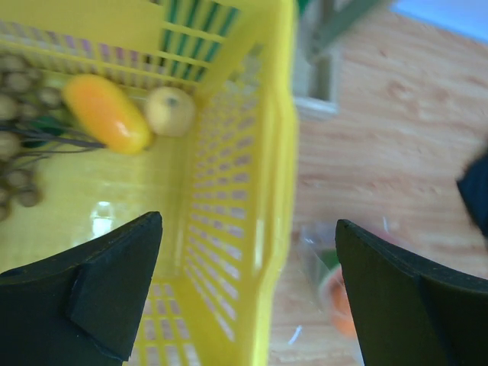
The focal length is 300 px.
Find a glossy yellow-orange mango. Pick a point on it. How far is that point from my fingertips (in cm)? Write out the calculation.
Where the fingertips would meet: at (247, 222), depth ≈ 14.9 cm
Glossy yellow-orange mango: at (104, 110), depth ≈ 34.4 cm
Ahead = object depth - fingertip depth = 34.4 - 14.9 = 19.5 cm
Right of the fingertips ≈ -16.8 cm
Down from the fingertips ≈ -10.6 cm
Distance = √(ahead² + right² + down²) = √(19.5² + (-16.8)² + (-10.6)²) = 27.8 cm
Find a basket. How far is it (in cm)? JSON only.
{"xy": [219, 182], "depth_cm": 31.2}
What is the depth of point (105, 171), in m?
0.395
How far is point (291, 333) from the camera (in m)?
0.468
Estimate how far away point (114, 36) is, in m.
0.291
